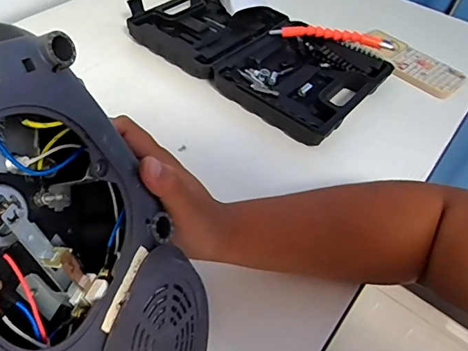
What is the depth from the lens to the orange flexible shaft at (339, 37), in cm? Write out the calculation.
Edges: (269, 31), (395, 46)
Real size parallel to the image plane ≈ 18.3 cm
Apparent size = √((395 - 269)² + (46 - 31)²) = 127 px
Focal length ≈ 430 px
Depth = focal length × real size / apparent size = 430 × 18.3 / 127 = 62.0 cm
